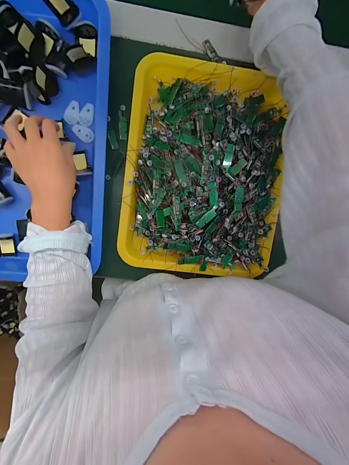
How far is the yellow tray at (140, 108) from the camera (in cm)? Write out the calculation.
Opposite edges: (214, 62), (191, 273)
Real size ≈ 34.5 cm
Size in pixels = sqrt((214 - 191)^2 + (273 - 62)^2) = 212 px
Focal length ≈ 210 px
Depth = focal length * real size / size in pixels = 210 * 34.5 / 212 = 34.2 cm
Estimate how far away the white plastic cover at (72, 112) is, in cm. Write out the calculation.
Opposite edges: (72, 100), (72, 125)
Real size ≈ 4.0 cm
Size in pixels = 125 - 100 = 25 px
Depth = focal length * real size / size in pixels = 210 * 4.0 / 25 = 33.6 cm
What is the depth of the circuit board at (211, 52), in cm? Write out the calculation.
Opposite edges: (204, 40), (217, 62)
Real size ≈ 4.0 cm
Size in pixels = sqrt((217 - 204)^2 + (62 - 40)^2) = 26 px
Depth = focal length * real size / size in pixels = 210 * 4.0 / 26 = 32.3 cm
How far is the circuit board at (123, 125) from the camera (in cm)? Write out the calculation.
Opposite edges: (123, 111), (122, 140)
Real size ≈ 4.8 cm
Size in pixels = sqrt((123 - 122)^2 + (140 - 111)^2) = 29 px
Depth = focal length * real size / size in pixels = 210 * 4.8 / 29 = 34.8 cm
